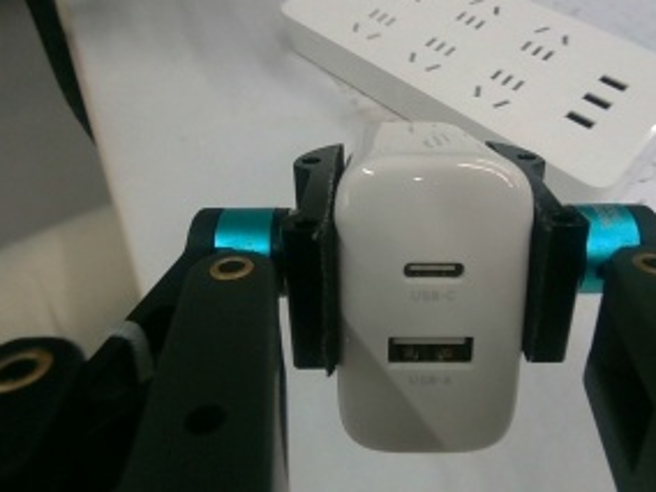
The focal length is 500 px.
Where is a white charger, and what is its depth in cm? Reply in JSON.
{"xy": [433, 215], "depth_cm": 8.2}
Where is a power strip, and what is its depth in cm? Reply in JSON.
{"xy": [467, 58], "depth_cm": 25.4}
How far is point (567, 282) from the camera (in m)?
0.08
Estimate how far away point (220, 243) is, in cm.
8.8
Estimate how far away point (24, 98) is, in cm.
146.2
